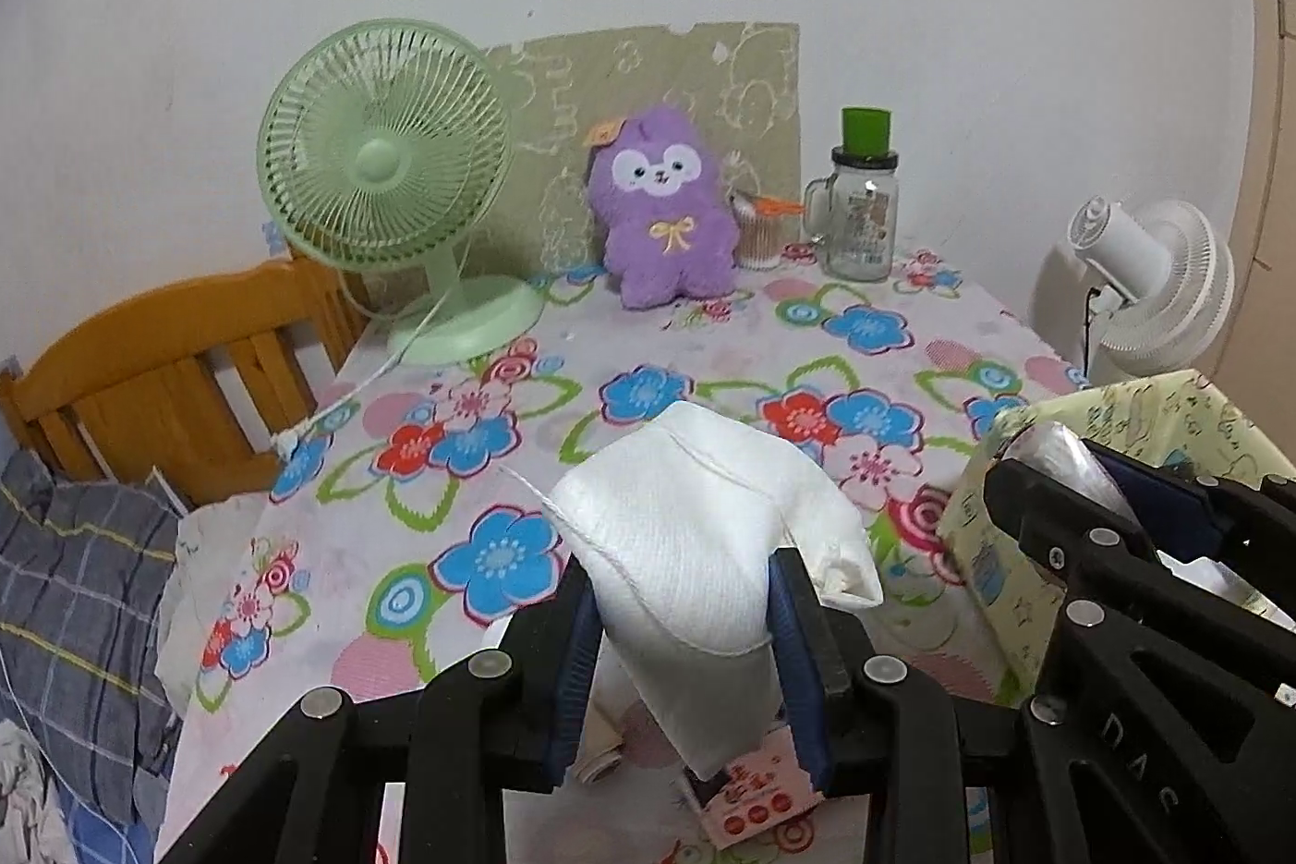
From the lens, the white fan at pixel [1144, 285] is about twenty-four inches away.
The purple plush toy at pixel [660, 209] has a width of five inches.
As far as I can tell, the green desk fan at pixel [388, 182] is fifteen inches from the camera.
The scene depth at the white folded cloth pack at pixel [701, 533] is five inches.
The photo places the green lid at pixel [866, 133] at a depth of twenty inches.
